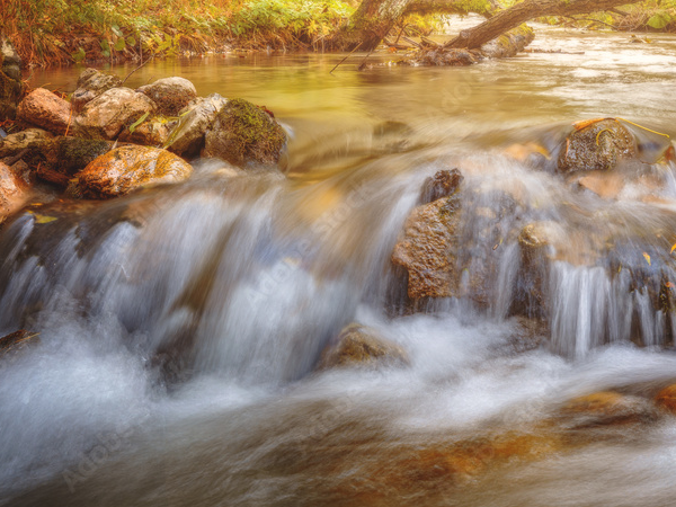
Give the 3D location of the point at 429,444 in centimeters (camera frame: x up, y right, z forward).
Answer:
(-91, 44, 308)

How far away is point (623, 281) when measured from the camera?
3.80m

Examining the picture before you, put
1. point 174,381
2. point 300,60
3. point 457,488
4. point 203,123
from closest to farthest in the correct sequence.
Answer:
point 457,488, point 174,381, point 203,123, point 300,60

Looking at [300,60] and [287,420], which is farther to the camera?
[300,60]

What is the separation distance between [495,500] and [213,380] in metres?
1.98

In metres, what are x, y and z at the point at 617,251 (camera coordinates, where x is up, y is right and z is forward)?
(0.01, 1.77, 3.94)

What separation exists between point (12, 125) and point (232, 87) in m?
3.34

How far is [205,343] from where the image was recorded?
4238 millimetres

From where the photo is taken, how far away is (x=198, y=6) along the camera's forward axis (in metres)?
13.3

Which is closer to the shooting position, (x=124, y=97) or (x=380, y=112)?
(x=124, y=97)

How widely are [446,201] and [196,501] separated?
8.04ft

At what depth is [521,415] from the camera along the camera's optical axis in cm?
321

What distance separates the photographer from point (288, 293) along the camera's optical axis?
14.5 ft

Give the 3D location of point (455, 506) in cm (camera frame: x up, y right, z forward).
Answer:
(-101, 47, 257)

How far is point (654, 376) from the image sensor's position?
3.34 m

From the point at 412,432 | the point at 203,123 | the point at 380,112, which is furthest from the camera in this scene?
the point at 380,112

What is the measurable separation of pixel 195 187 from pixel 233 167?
513 mm

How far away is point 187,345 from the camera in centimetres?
424

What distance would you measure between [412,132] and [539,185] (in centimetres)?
203

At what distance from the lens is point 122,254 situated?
471 centimetres

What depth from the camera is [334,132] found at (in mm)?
6617

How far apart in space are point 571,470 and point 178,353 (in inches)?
97.4
